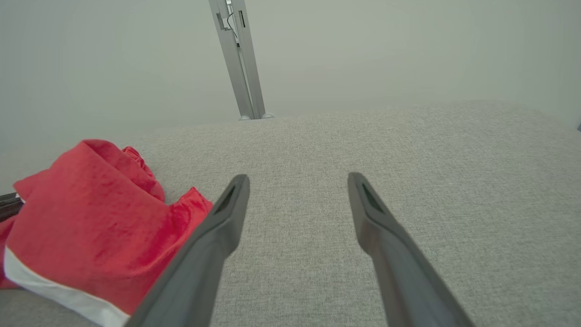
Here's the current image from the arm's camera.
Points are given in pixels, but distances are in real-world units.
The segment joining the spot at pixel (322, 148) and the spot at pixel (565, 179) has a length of 23.8 cm.
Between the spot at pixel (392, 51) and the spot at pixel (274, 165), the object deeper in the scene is the spot at pixel (392, 51).
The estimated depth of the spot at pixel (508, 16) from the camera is 53.1 cm.
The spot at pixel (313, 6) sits 54.2 cm from the camera.
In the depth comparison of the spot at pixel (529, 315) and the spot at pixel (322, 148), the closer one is the spot at pixel (529, 315).
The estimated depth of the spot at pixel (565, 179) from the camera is 22.3 cm.
